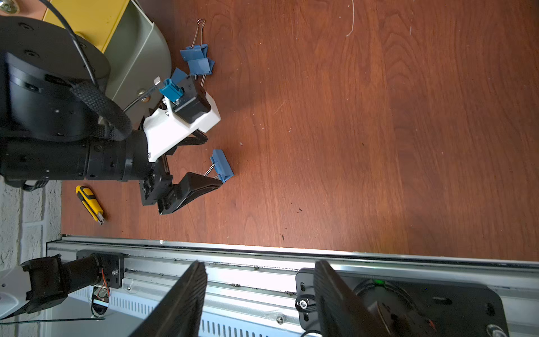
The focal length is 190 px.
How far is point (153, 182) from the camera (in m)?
0.22
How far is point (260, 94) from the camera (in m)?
0.32
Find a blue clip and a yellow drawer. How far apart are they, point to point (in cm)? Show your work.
Blue clip: pixel (223, 170), depth ≈ 31.7 cm
Yellow drawer: pixel (94, 16), depth ≈ 31.6 cm
Difference in the image plane ≈ 32.3 cm
Depth difference = 31.7 − 31.6 = 0.1 cm
Distance = √(difference in the image plane² + depth difference²) = √(32.3² + 0.1²) = 32.3 cm
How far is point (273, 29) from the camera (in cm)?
31.5
